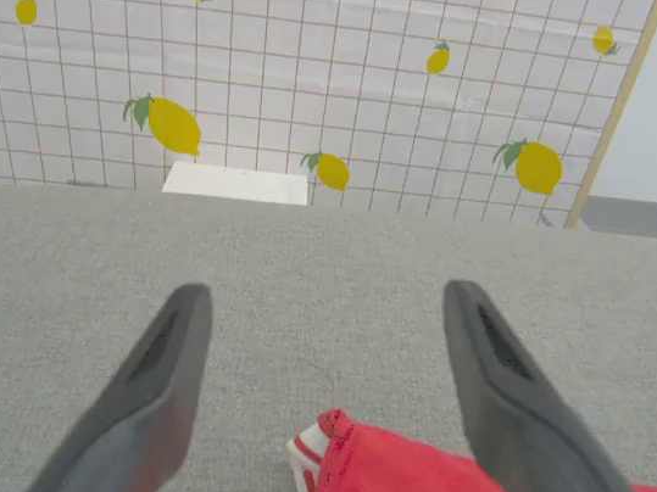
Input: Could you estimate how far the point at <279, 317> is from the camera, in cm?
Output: Around 33.5cm
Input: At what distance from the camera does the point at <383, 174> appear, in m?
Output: Around 0.978m
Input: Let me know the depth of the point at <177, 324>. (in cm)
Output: Around 9.7cm
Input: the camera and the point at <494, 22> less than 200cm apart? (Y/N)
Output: Y
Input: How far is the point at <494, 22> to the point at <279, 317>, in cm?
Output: Around 68.5cm
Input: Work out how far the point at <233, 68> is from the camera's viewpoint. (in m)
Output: Around 0.874m
